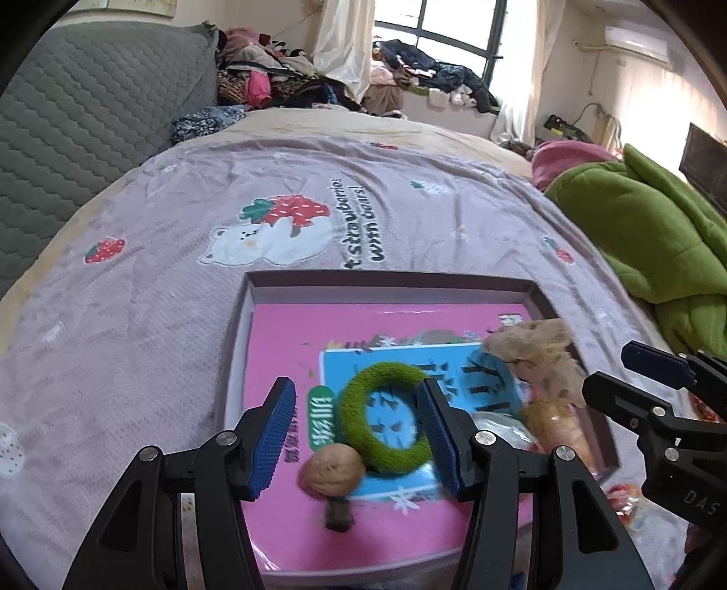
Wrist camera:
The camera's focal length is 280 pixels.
The picture puts the shallow brown tray @ column 386, row 283 at a depth of 10 inches.
The walnut @ column 331, row 469 lies at roughly 5 inches from the camera.
In this image, the depth of the spot at column 270, row 199 is roughly 14 inches.
The camera depth at the green hair scrunchie @ column 395, row 459 is 6 inches.
The distance between the lens and the spot at column 332, row 91 is 54 inches.
From the lens, the spot at column 452, row 430 is about 3 inches away.
